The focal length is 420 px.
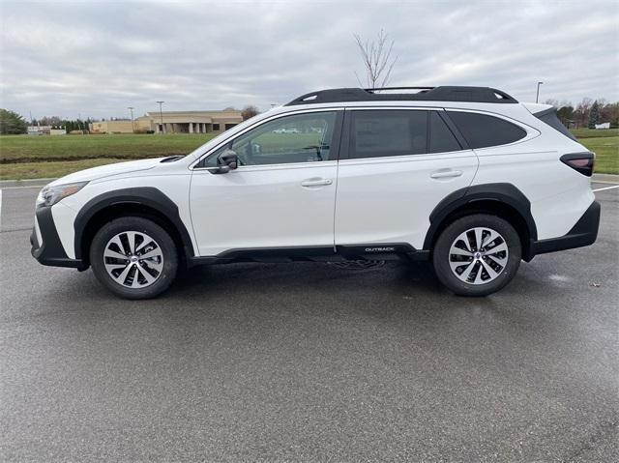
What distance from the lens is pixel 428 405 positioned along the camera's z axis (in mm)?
2518

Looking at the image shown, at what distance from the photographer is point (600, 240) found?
6.10m

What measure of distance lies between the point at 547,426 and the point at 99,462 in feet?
7.88

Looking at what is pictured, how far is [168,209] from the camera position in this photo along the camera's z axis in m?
3.78

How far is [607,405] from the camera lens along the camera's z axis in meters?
2.51

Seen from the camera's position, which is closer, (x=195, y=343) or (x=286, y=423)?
(x=286, y=423)

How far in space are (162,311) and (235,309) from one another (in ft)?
2.17

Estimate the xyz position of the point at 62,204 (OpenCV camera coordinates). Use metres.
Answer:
(-2.25, -0.25, 3.80)

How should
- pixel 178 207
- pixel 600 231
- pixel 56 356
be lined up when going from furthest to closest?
pixel 600 231 → pixel 178 207 → pixel 56 356

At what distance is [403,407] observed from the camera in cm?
250

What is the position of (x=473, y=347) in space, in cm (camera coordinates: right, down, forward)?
(124, 88, 317)

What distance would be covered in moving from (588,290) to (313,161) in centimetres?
310

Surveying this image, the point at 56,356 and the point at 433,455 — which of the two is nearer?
the point at 433,455

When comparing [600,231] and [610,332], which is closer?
[610,332]

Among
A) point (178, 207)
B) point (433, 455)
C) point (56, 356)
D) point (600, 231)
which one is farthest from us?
point (600, 231)

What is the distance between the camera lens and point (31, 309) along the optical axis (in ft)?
12.5

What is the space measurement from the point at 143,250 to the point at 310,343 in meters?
1.86

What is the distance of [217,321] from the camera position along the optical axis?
142 inches

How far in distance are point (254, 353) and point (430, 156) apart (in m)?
2.36

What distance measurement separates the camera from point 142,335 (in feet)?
11.0

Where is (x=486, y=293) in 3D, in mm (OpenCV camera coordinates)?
(1720, 600, 4043)

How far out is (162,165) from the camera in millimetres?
3934

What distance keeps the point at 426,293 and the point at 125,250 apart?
295 centimetres
